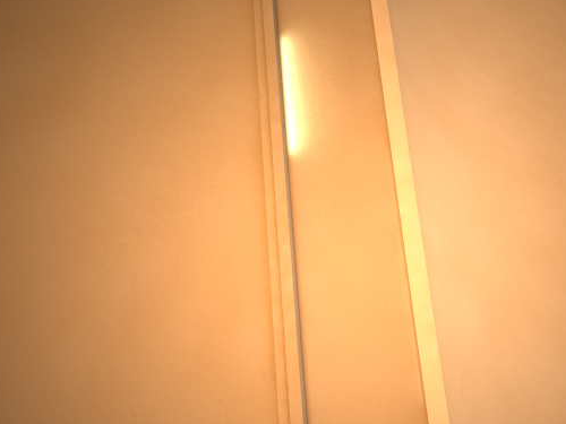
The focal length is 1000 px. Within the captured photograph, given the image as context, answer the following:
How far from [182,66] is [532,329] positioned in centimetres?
83

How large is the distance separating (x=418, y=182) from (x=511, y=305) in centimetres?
26

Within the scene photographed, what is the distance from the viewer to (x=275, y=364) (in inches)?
60.1

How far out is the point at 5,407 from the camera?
1688 mm

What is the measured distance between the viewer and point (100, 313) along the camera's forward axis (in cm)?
173

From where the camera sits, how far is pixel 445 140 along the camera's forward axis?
1.75 meters

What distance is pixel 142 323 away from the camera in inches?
66.3

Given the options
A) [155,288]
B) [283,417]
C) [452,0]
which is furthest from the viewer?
[452,0]

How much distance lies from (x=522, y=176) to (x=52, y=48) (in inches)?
38.8

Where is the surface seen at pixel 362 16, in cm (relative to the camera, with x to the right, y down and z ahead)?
(14, -35, 181)

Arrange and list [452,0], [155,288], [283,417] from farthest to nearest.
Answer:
[452,0] > [155,288] > [283,417]

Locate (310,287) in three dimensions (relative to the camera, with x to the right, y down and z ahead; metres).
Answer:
(0.04, 0.12, 1.58)

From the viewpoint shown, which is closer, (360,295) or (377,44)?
(360,295)

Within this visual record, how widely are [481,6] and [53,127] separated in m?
0.88

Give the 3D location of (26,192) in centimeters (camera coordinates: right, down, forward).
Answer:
(-48, -3, 192)

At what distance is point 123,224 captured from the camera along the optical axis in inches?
71.1

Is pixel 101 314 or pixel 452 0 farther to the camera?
pixel 452 0

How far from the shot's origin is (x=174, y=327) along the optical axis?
65.2 inches

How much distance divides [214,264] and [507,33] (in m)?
0.79

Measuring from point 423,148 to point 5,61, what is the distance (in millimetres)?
942

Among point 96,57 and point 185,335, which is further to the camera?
point 96,57

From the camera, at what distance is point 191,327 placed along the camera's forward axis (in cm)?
164

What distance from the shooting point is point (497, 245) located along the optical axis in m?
1.69
